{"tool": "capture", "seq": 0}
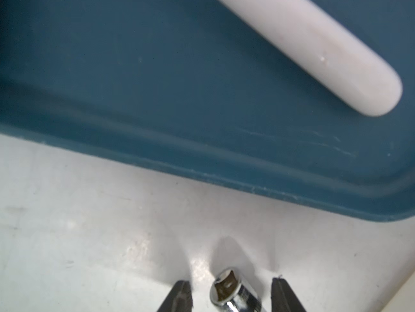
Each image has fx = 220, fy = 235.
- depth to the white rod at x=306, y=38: 6.4 centimeters.
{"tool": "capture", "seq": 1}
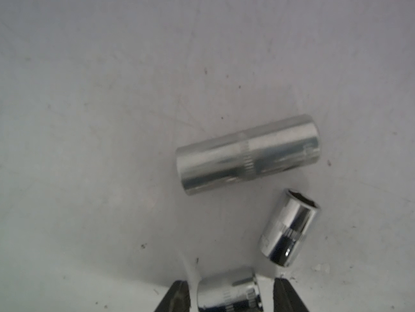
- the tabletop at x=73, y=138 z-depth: 8.1 centimeters.
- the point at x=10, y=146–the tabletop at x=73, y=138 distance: 2.2 centimeters.
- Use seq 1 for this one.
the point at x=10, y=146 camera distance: 8.2 centimeters.
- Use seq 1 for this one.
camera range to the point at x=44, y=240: 9.2 centimeters.
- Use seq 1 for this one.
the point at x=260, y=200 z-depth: 8.8 centimeters.
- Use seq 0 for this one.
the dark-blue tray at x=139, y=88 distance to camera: 7.8 centimeters.
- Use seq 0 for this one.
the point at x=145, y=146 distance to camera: 7.9 centimeters.
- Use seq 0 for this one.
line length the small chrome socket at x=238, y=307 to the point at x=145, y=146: 7.3 centimeters.
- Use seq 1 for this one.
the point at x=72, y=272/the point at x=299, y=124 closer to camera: The point at x=299, y=124.
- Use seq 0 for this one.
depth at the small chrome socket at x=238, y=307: 8.9 centimeters.
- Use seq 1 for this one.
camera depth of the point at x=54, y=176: 8.5 centimeters.
